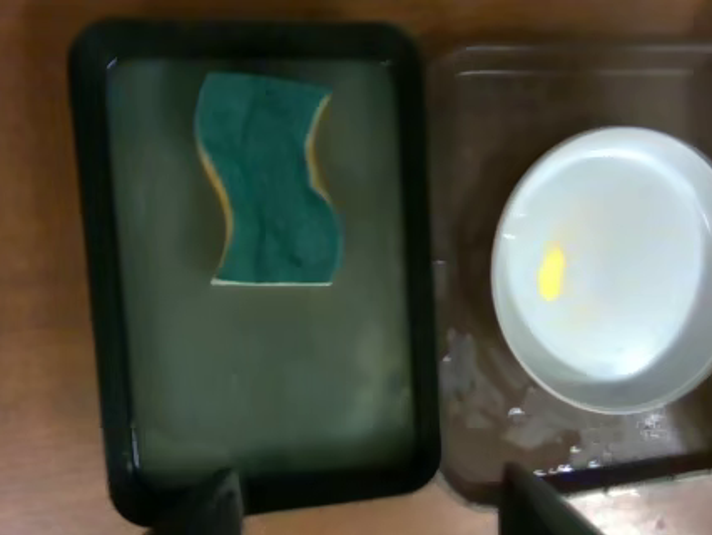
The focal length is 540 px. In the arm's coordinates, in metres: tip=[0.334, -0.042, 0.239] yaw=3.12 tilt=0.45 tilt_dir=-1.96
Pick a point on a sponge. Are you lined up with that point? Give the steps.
Sponge: at (259, 111)
Spot straight below the gripper: (304, 342)
Offset right in the image ≈ -0.027 m
Offset up in the image ≈ 0.131 m
Image right, in the arm's axes = (cos(yaw), sin(yaw)) = (cos(3.12), sin(3.12)) = (-1.000, 0.022)
Image up, in the arm's axes = (-sin(yaw), cos(yaw)) = (-0.022, -1.000)
Move = offset right * image right + offset up * image up = -0.027 * (-1.000, 0.022) + 0.131 * (-0.022, -1.000) = (0.024, -0.132) m
Target = tip + move = (0.334, -0.042) + (0.024, -0.132) = (0.358, -0.174) m
Distance to move = sqrt(0.024^2 + (-0.132)^2) = 0.134 m
Lined up (within 0.02 m)? 0.134 >= 0.02, so no
